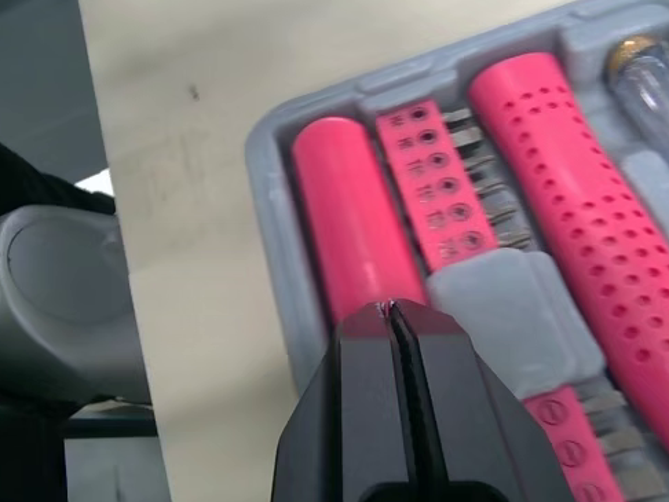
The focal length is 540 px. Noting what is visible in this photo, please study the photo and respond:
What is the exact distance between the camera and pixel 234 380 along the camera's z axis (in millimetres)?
136

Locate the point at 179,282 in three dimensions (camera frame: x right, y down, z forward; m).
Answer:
(-0.044, 0.009, 0.154)

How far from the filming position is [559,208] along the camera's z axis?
12.0 centimetres

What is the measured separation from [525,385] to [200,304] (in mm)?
87

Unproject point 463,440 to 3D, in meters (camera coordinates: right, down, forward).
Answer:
(0.015, 0.022, 0.061)

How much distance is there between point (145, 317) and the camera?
0.151m

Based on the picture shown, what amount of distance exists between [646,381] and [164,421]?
4.30 inches

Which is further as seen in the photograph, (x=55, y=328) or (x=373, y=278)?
(x=55, y=328)

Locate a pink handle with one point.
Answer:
(354, 246)

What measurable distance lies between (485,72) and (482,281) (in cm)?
5.9

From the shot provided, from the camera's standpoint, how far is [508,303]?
11.3 centimetres

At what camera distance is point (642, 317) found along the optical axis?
0.104 metres

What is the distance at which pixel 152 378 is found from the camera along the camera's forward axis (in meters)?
0.142

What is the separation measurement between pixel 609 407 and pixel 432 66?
0.303 ft

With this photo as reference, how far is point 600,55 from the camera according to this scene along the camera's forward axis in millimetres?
141

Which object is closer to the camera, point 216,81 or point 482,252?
point 482,252

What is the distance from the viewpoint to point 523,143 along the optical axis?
0.426ft

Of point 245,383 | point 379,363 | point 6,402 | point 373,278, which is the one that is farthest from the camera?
point 6,402
